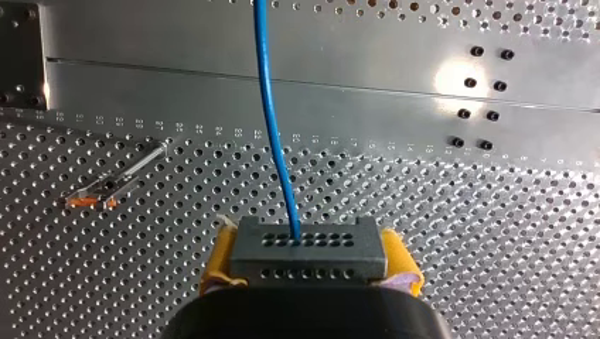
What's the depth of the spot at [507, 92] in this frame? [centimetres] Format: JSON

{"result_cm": 42.9}

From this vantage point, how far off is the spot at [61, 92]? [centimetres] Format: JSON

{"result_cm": 42.5}

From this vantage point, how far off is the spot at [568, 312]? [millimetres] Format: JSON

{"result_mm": 508}

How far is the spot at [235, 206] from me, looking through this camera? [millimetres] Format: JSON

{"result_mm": 466}

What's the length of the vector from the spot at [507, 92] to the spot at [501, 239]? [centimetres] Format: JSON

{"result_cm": 16.3}

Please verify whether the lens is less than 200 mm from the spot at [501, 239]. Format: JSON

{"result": false}

